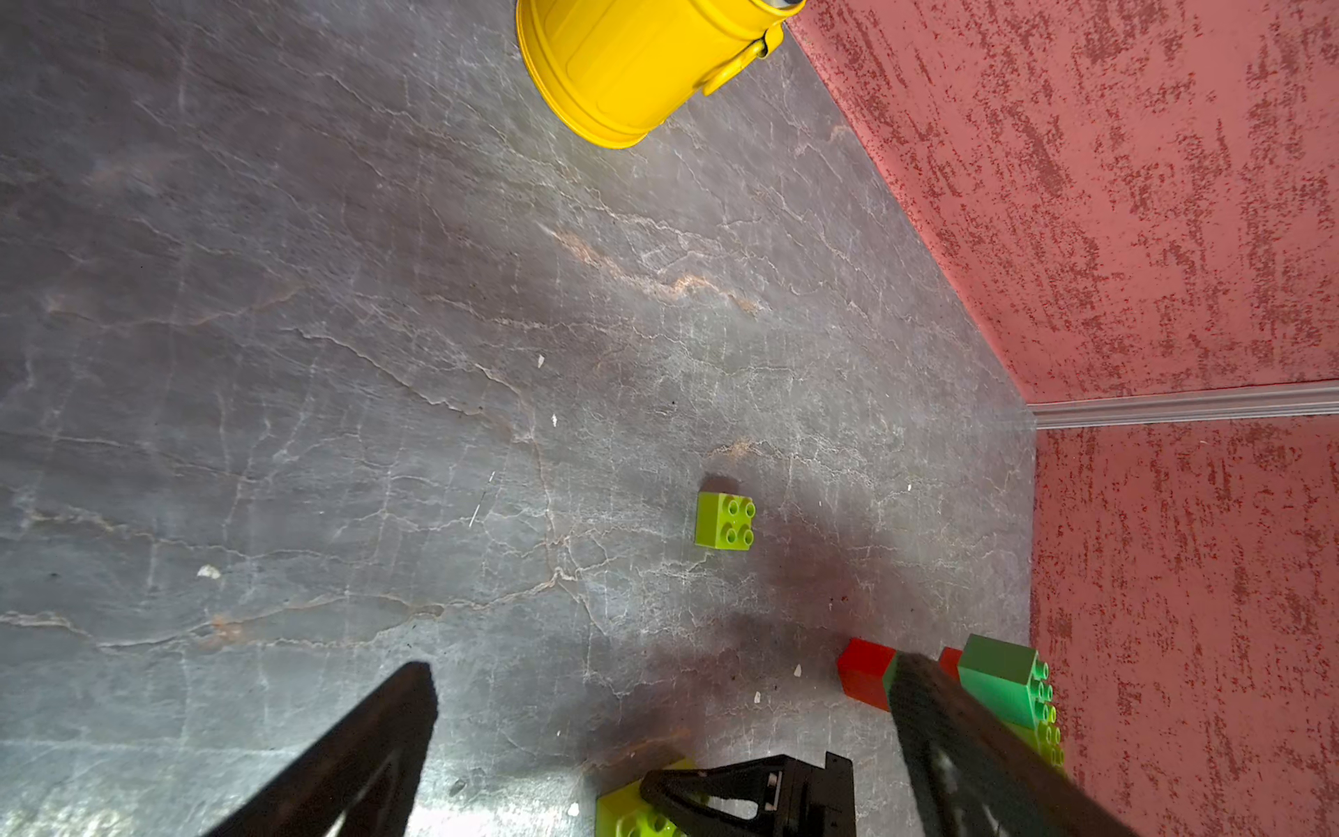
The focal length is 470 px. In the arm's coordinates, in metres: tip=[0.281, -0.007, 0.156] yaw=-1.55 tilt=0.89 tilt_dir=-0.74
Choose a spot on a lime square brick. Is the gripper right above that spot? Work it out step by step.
Lime square brick: at (727, 513)
Spot straight below the gripper: (451, 573)
Error right in the image ≈ 0.152 m
Error up in the image ≈ 0.020 m
Image right, in the arm's axes = (cos(yaw), sin(yaw)) = (cos(-1.55), sin(-1.55)) = (0.021, -1.000)
Image up, in the arm's axes = (-sin(yaw), cos(yaw)) = (1.000, 0.021)
Move = error right × image right + error up × image up = 0.152 × (0.021, -1.000) + 0.020 × (1.000, 0.021) = (0.023, -0.152) m
New position = tip + move = (0.281, -0.007) + (0.023, -0.152) = (0.304, -0.159) m
Distance to move = √(0.023² + (-0.152)²) = 0.154 m
Lined up (within 0.02 m)? 0.154 ≥ 0.02, so no
